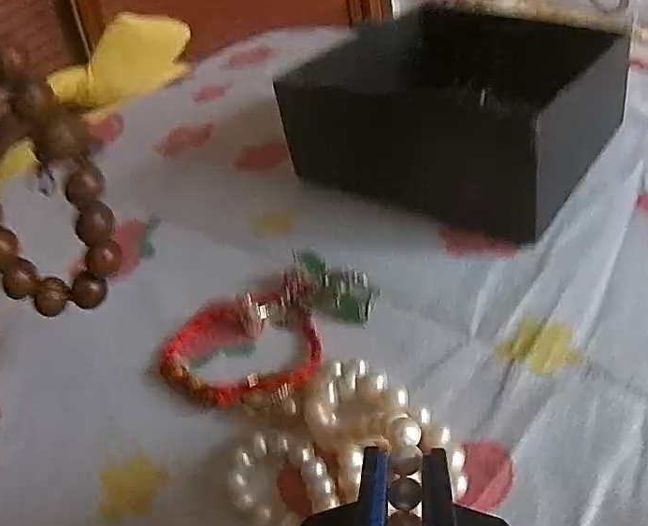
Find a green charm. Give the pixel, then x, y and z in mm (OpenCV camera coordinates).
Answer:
[347,292], at (8, 11, 209)

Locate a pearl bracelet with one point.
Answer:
[347,443]

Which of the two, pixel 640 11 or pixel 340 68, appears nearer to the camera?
pixel 340 68

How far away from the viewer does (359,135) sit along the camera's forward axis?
0.780ft

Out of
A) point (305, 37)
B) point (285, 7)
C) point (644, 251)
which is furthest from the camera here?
point (285, 7)

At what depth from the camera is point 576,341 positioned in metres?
0.174

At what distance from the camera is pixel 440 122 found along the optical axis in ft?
0.678

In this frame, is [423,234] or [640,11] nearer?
[423,234]

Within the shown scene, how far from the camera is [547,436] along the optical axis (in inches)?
5.88

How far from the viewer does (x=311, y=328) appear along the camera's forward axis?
20.3 cm

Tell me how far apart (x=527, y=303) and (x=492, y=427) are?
0.054m

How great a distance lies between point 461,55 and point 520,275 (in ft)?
0.546

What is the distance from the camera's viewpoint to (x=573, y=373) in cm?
16.4

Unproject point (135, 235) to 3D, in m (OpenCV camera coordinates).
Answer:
(-0.097, -0.015, 0.285)

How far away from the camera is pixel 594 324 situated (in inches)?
6.98

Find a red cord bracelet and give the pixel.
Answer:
[238, 354]

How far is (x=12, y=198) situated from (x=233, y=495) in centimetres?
31.5

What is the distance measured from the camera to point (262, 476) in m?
0.157

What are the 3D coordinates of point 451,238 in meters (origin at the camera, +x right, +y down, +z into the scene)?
(0.051, -0.010, 0.229)

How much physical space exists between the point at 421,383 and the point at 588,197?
123mm
